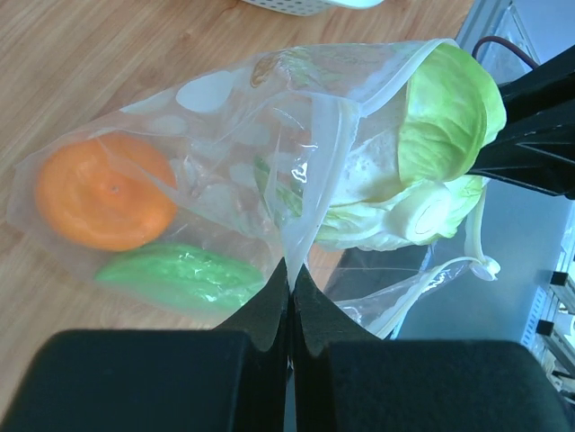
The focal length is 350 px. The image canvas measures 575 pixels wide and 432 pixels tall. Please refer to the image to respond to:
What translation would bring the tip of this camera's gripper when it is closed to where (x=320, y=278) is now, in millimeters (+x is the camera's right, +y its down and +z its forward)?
(30, 45, 236)

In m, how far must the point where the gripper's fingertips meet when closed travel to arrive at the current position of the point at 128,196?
0.142

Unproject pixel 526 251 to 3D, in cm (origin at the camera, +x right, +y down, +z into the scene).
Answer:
(43.5, 6.2, 65.0)

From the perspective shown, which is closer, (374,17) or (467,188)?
(467,188)

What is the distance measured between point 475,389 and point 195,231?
27.2cm

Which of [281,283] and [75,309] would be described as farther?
[75,309]

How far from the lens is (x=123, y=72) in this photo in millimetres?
270

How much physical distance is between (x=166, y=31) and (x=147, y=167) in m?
0.128

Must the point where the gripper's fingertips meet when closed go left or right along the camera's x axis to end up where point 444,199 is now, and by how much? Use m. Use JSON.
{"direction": "right", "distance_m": 0.073}

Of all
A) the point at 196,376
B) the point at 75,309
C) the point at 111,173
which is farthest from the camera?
the point at 75,309

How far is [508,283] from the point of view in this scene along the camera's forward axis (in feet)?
2.026

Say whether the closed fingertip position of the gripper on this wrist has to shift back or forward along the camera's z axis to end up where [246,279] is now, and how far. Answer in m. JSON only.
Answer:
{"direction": "forward", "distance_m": 0.123}

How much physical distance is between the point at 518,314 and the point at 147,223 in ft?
2.221

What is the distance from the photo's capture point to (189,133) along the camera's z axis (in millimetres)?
291

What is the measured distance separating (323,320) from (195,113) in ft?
0.845

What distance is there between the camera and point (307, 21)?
1.192ft

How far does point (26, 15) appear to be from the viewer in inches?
9.30

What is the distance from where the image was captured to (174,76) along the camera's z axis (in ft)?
0.957

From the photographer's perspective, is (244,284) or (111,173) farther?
(244,284)

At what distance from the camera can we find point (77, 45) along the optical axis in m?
0.253

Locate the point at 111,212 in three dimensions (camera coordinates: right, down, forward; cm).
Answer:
(-12.0, -0.4, 22.9)

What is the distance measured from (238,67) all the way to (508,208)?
1.732 feet

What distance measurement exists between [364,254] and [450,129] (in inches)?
11.55

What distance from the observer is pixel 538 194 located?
2.201ft

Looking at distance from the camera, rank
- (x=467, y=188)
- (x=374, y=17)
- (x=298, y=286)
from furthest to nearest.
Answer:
(x=374, y=17) > (x=467, y=188) > (x=298, y=286)

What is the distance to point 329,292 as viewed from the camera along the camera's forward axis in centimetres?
39.2

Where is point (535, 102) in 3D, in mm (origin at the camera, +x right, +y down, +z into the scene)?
(113, -55, 163)
